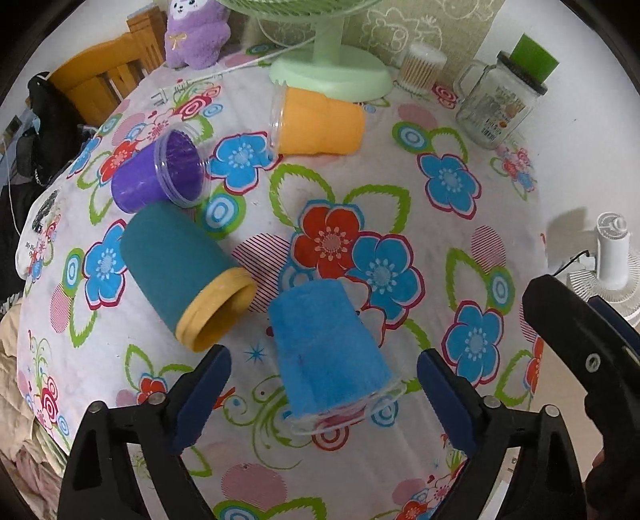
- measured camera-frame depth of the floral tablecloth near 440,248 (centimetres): 21.1
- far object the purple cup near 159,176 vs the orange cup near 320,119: orange cup
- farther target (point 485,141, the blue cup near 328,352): point 485,141
